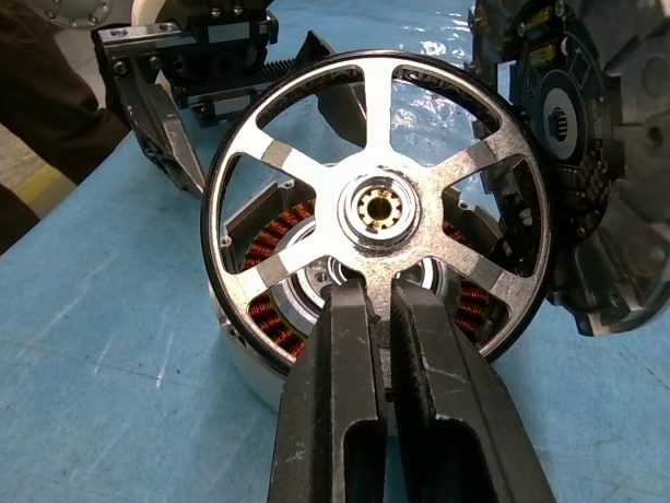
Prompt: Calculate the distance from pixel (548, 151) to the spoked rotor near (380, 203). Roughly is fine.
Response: 4 cm

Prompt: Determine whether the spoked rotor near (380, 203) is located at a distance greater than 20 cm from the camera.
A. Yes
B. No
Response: B

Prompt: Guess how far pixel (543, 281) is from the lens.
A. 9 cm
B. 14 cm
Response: A

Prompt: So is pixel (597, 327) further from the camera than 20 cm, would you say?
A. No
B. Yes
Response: A

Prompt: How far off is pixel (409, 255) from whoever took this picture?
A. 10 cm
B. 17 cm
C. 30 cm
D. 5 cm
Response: A

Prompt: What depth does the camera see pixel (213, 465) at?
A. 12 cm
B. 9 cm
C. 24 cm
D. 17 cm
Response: A

